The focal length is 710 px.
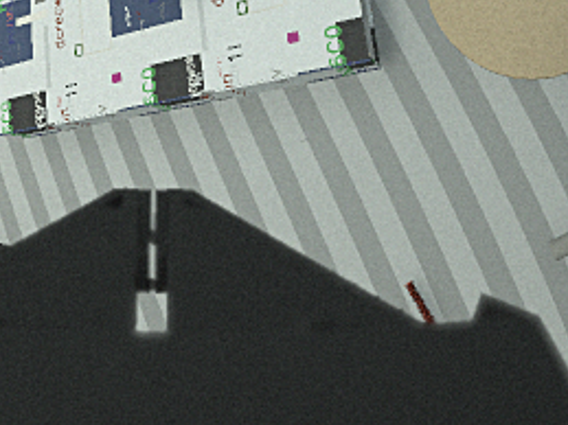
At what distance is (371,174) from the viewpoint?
12.97 inches

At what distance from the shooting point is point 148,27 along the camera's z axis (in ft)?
1.129

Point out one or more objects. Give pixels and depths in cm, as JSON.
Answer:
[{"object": "book", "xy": [207, 25], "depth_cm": 33.2}, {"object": "bolt", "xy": [419, 303], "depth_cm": 31.7}]

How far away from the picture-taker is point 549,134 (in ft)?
0.984

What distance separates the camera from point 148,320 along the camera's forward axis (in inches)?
14.71

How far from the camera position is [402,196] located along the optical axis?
325 mm

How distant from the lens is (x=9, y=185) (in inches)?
16.03
